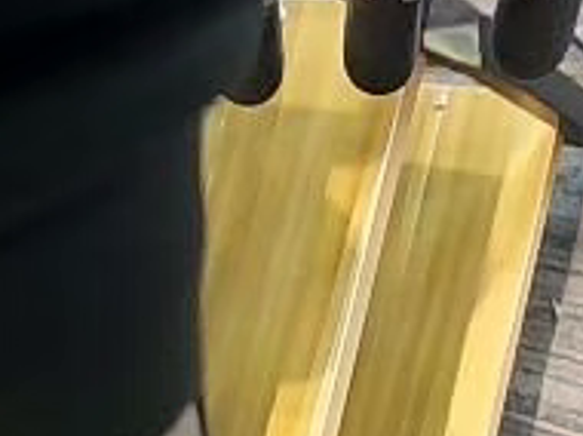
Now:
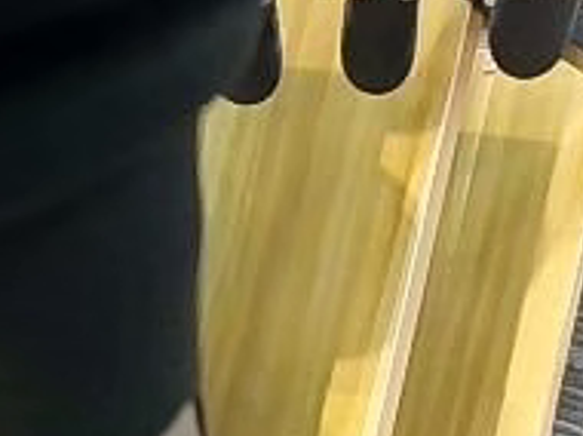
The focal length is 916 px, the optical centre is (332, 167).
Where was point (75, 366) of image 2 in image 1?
on the gripper
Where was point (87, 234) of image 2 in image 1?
on the gripper
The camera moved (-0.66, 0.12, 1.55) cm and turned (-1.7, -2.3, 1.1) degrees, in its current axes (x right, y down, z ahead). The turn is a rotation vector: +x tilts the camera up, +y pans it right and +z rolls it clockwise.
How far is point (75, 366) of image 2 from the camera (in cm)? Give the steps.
In image 1: it moves with the camera, so can't triangulate
Depth ≈ 5.4 cm
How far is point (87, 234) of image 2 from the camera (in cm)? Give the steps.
In image 1: it moves with the camera, so can't triangulate
Depth ≈ 5.2 cm
